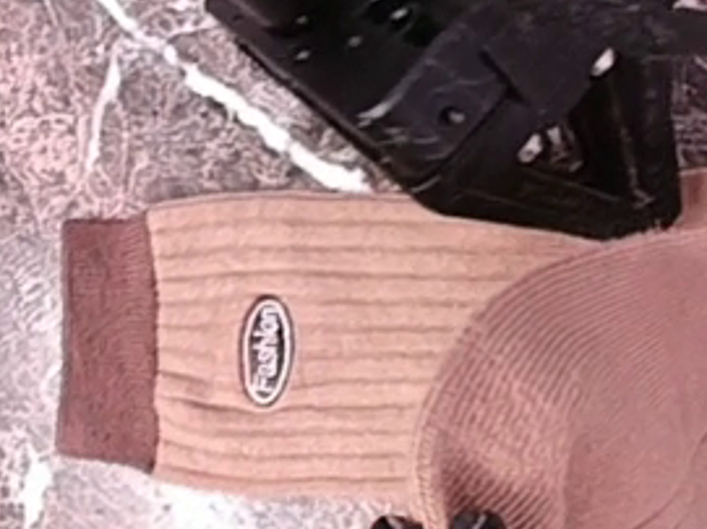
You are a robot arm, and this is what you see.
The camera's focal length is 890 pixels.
For the log: distance between point (293, 303) and point (170, 475) in cm?
6 centimetres.
For the log: distance between point (238, 400) and point (293, 74) in cm?
11 centimetres.
For the log: distance between point (129, 287) and point (256, 360) in cm?
4 centimetres.
What's the camera's distance to point (9, 165) in cm?
26 centimetres.
Give me the range from the camera to point (170, 475). I need it in cm.
24 centimetres.
What's the range from the camera to point (256, 360) in cm?
23 centimetres.
Which is the more faraway one, point (293, 74) or point (293, 303)?
Point (293, 303).
Report the depth value at point (238, 400). I need it in cm.
23 centimetres.
